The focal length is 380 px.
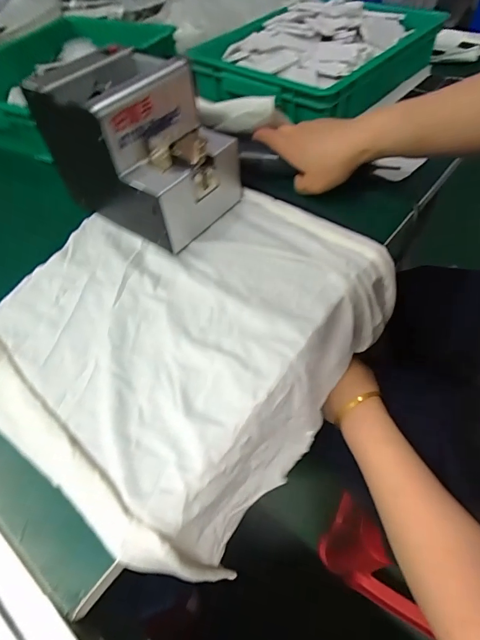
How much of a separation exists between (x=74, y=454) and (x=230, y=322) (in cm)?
17.0

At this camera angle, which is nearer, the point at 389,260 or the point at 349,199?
the point at 389,260

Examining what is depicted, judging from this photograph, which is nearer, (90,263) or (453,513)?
(453,513)

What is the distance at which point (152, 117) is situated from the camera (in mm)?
377

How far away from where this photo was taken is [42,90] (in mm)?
359

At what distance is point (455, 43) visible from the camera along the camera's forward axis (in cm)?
68.8

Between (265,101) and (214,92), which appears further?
(214,92)

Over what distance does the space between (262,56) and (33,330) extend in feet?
1.615

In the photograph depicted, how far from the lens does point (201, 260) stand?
0.418 metres

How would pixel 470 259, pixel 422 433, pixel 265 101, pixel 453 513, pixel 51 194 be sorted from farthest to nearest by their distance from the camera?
pixel 470 259
pixel 51 194
pixel 265 101
pixel 422 433
pixel 453 513

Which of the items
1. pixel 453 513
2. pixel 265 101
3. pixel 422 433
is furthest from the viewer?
pixel 265 101

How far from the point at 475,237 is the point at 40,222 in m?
0.693

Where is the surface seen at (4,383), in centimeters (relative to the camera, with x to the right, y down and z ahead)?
(-20.4, 5.5, 32.9)

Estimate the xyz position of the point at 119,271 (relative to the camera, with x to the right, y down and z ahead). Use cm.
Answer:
(-12.8, -5.2, 40.3)

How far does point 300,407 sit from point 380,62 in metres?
0.476

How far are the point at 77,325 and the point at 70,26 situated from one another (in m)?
0.629

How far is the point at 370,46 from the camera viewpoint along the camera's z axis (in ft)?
1.761

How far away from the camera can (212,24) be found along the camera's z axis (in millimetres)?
731

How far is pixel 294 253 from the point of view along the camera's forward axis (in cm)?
39.0

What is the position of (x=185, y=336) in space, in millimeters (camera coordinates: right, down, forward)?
(-51, 15, 358)

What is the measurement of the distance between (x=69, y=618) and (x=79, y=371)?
7.06 inches

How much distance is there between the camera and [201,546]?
32.2 centimetres

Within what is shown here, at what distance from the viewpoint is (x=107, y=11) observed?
80.6 cm
